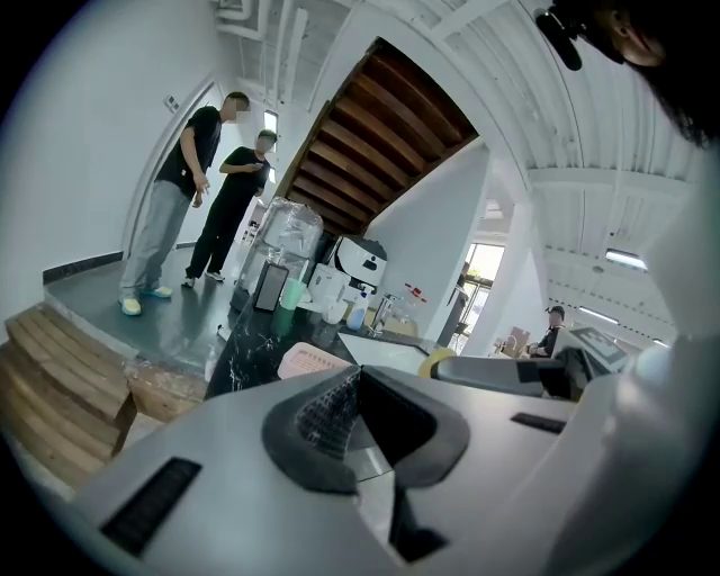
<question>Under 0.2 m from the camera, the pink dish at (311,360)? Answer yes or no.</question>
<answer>no</answer>
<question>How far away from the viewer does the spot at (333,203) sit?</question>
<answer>Looks like 2161 mm.</answer>
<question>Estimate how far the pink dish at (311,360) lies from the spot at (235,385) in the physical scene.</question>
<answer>Approximately 130 mm.</answer>
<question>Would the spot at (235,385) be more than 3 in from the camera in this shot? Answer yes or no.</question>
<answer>yes</answer>
